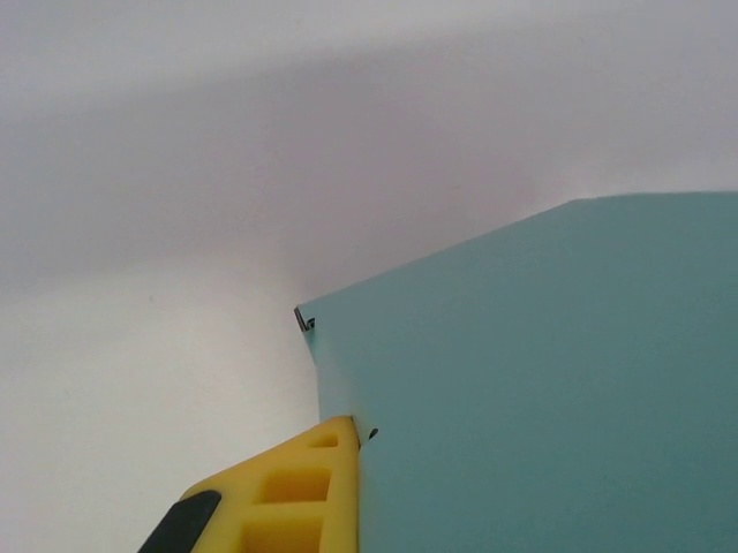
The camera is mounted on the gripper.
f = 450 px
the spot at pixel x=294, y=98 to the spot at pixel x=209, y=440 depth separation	4.6 centimeters
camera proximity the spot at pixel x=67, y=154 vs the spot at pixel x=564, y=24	The spot at pixel x=67, y=154
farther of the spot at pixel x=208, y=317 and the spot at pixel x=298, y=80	The spot at pixel x=298, y=80
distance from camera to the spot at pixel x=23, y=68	25.0 centimeters
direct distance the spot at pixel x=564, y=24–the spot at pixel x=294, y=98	21.5 centimeters
